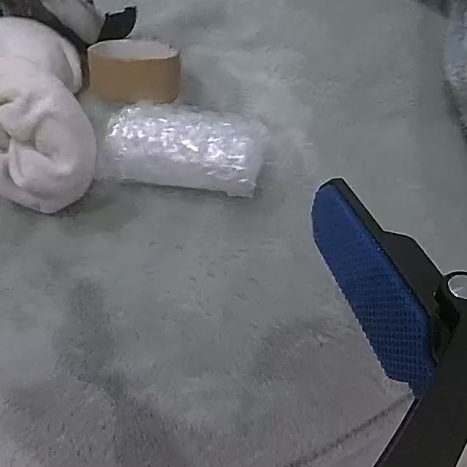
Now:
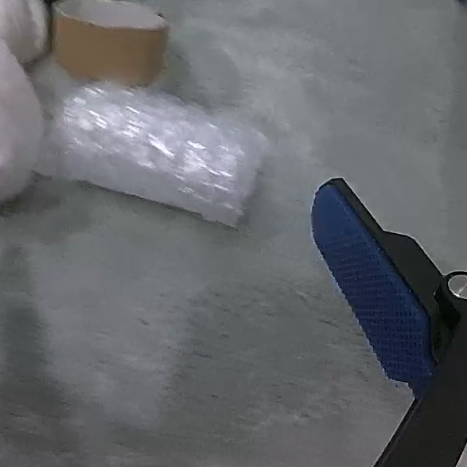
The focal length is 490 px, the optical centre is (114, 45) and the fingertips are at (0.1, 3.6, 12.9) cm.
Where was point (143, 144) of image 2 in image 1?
[175, 144]
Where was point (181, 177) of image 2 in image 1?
[206, 164]
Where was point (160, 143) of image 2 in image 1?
[187, 141]
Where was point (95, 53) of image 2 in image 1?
[125, 82]
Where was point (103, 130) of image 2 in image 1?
[142, 138]
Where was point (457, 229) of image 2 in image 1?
[431, 183]
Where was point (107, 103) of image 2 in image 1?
[142, 118]
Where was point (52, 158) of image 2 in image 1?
[106, 165]
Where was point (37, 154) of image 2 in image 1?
[94, 163]
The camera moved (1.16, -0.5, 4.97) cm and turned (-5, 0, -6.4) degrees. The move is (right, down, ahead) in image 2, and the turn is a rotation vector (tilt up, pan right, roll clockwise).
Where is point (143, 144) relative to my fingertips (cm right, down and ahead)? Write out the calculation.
In image 1: (175, 144)
Lens distortion: small
With the camera's turn undone = (175, 144) rotated by (5, 0, 6.4) degrees = (165, 106)
Shift in y = 106 − 144 = -38 px
Pixels from centre = 106 − 45 = 61 px
Depth = (focal length × move down − pixels from centre × move ahead) ÷ shift = (490 × (-0.5) − 61 × 4.97) ÷ (-38) = (-245 − 303.17) ÷ (-38) = -548.17 ÷ (-38) = 14.4 cm
Right of the camera = (x − centre x) × depth ÷ focal length = (143 − 114) × 14.4 ÷ 490 = 0.9 cm
Down from the camera = (y − centre y) × depth ÷ focal length = (144 − 45) × 14.4 ÷ 490 = 2.9 cm
From the fingertips = (right, down, depth) − fingertips = (0.9, 2.9, 14.4) − (0.1, 3.6, 12.9) = (0.8, -0.7, 1.5) cm
Between the fingers? no
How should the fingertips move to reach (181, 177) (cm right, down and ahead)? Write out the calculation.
In image 1: (206, 164)
Lens distortion: small
With the camera's turn undone = (206, 164) rotated by (5, 0, 6.4) degrees = (193, 129)
Shift in y = 129 − 177 = -48 px
Pixels from centre = 129 − 45 = 84 px
Depth = (focal length × move down − pixels from centre × move ahead) ÷ shift = (490 × (-0.5) − 84 × 4.97) ÷ (-48) = (-245 − 417.48) ÷ (-48) = -662.48 ÷ (-48) = 13.8 cm
Right of the camera = (x − centre x) × depth ÷ focal length = (181 − 114) × 13.8 ÷ 490 = 1.9 cm
Down from the camera = (y − centre y) × depth ÷ focal length = (177 − 45) × 13.8 ÷ 490 = 3.7 cm
From the fingertips = (right, down, depth) − fingertips = (1.9, 3.7, 13.8) − (0.1, 3.6, 12.9) = (1.8, 0.1, 0.9) cm
Between the fingers? maybe
